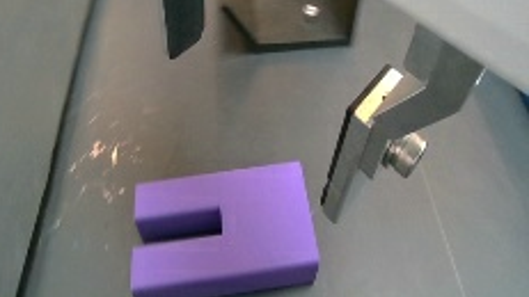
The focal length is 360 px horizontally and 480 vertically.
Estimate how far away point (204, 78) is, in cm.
28.3
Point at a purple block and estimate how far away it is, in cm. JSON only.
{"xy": [257, 225], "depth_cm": 20.0}
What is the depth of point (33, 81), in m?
0.251
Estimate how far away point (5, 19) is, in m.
0.253
